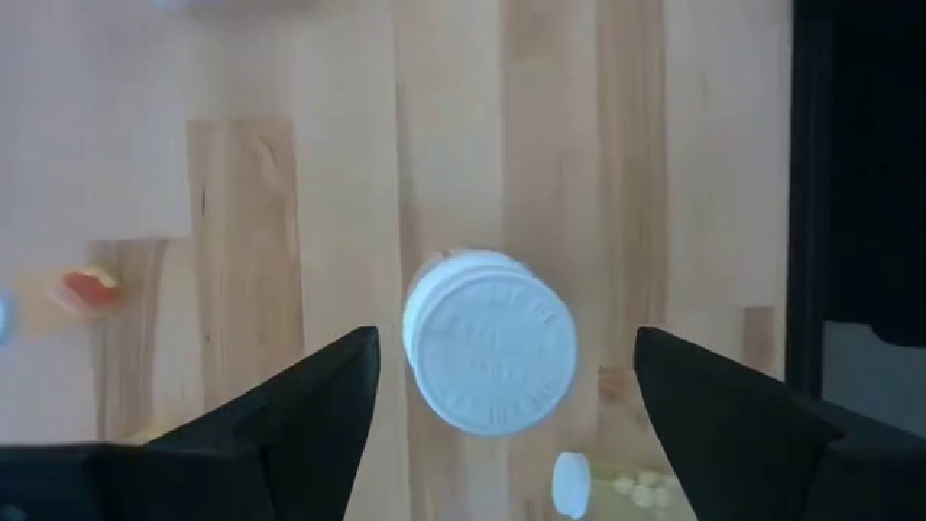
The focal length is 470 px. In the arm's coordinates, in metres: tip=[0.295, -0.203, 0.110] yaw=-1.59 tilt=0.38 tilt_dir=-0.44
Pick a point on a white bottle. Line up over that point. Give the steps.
White bottle: pixel (489, 340)
Going straight down, the gripper lands at: (495, 336)
Error right in the picture ~ -0.001 m
Error up in the picture ~ -0.001 m
Picture right, in the arm's axes = (cos(yaw), sin(yaw)) = (cos(-1.59), sin(-1.59)) = (-0.019, -1.000)
Picture up, in the arm's axes = (-sin(yaw), cos(yaw)) = (1.000, -0.019)
Move = error right * picture right + error up * picture up = -0.001 * (-0.019, -1.000) + (-0.001) * (1.000, -0.019) = (-0.001, 0.001) m
Target = tip + move = (0.295, -0.203) + (-0.001, 0.001) = (0.294, -0.202) m
Length of the move = sqrt((-0.001)**2 + 0.001**2) = 0.001 m
Lined up already (within 0.02 m)? 0.001 < 0.02, so yes
